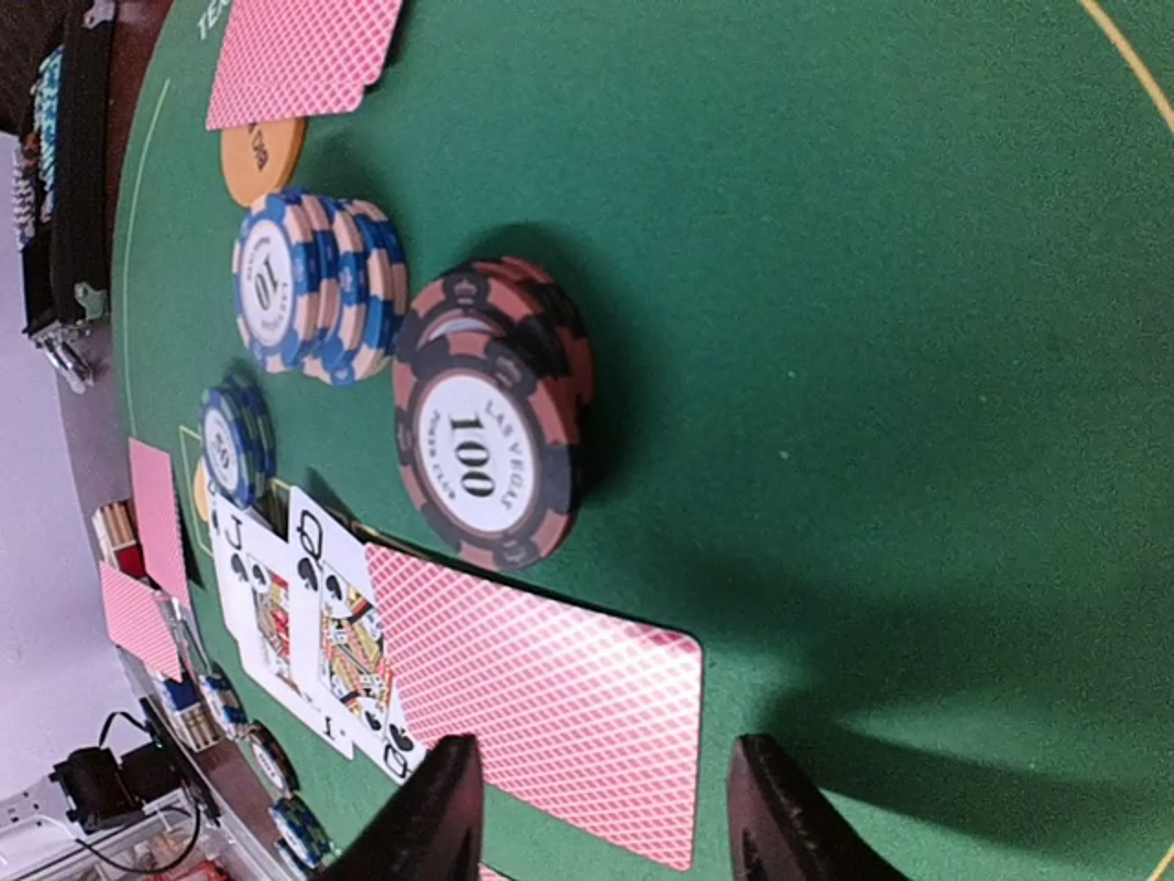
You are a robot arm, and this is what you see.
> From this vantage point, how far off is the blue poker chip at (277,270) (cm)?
about 11.6 cm
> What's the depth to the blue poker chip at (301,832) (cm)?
about 24.5 cm
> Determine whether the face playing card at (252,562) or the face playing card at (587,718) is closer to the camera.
the face playing card at (587,718)
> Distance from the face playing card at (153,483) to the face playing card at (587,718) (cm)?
about 26.7 cm
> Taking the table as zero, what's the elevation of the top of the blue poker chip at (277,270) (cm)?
about 1.7 cm
